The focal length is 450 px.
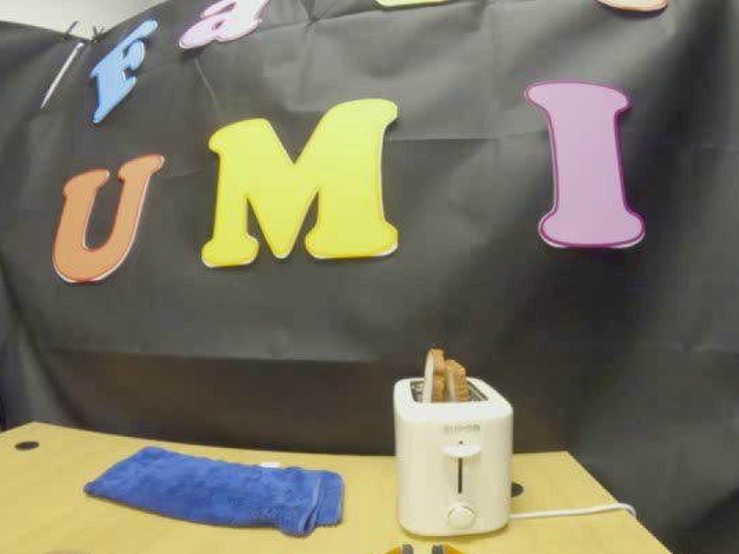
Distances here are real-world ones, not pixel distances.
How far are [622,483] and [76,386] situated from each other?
1078 mm

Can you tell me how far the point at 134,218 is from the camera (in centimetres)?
82.8

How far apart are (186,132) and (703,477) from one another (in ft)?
3.804

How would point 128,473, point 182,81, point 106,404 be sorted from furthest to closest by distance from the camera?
point 182,81 > point 106,404 > point 128,473

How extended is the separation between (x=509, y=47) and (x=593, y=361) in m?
0.606

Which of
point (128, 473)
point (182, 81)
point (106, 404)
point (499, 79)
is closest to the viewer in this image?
point (128, 473)

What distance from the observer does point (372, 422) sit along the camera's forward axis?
660 mm

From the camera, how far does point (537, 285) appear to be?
0.606 m

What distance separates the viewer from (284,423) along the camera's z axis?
0.693m

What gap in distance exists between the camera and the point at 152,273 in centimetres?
78.6

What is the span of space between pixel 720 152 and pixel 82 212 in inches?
47.92

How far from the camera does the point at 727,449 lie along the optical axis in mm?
489

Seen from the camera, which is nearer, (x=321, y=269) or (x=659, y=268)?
(x=659, y=268)

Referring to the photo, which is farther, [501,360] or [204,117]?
[204,117]

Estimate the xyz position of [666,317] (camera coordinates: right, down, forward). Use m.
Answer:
(0.420, 0.042, 0.551)

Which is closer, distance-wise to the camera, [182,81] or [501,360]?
[501,360]

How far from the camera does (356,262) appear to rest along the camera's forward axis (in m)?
0.680

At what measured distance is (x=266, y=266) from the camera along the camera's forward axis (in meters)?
0.722

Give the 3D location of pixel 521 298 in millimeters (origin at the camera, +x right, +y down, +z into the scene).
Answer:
(211, 27, 611)

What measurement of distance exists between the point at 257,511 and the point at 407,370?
31.5 cm

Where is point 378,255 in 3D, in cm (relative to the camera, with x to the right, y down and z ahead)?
(1.3, -3.7, 67.1)

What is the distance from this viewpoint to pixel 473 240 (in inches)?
24.75

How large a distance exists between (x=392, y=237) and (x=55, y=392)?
0.852 metres
